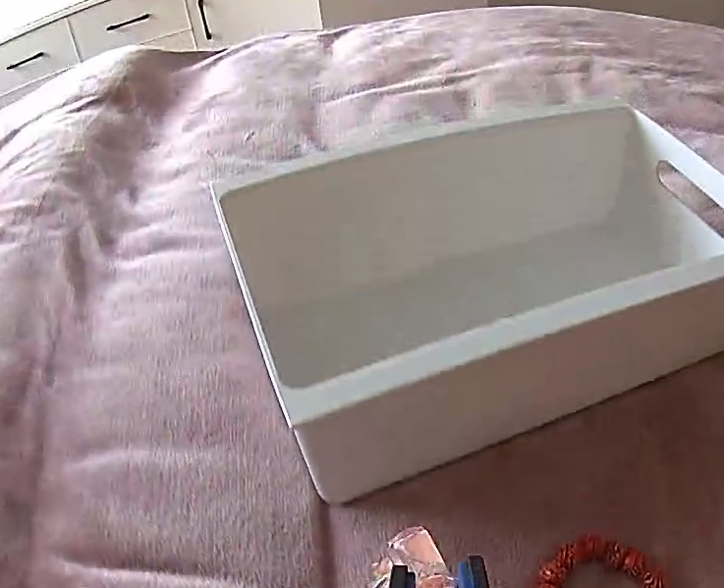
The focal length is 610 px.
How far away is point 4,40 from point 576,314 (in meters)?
1.959

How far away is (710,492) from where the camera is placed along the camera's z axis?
27.6 cm

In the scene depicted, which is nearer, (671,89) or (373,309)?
(373,309)

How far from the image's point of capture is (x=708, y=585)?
9.53 inches

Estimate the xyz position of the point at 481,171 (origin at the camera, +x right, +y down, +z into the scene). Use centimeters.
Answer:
(7.7, -8.3, 39.0)

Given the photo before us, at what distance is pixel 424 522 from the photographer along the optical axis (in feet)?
0.926

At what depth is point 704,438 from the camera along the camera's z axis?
30.0 centimetres

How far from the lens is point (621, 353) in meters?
0.292

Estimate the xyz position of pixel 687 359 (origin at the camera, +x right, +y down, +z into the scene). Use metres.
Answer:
(0.199, 0.033, 0.332)

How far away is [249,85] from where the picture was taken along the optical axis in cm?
70.6

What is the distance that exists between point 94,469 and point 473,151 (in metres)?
0.302

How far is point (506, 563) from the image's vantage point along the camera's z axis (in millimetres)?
264

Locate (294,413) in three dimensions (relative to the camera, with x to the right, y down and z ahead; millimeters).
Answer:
(-26, 44, 222)

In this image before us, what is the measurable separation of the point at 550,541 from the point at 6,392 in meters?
0.363

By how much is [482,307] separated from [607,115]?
168 millimetres

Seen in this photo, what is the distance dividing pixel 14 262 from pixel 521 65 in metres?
0.572

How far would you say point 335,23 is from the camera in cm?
133.3

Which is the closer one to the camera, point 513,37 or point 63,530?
point 63,530

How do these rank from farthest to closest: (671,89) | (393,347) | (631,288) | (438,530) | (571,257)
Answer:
(671,89), (571,257), (393,347), (438,530), (631,288)

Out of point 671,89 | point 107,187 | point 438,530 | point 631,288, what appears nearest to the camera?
point 631,288

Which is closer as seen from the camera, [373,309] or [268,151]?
[373,309]

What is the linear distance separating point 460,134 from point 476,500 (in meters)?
0.221

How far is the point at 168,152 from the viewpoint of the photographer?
59.3cm
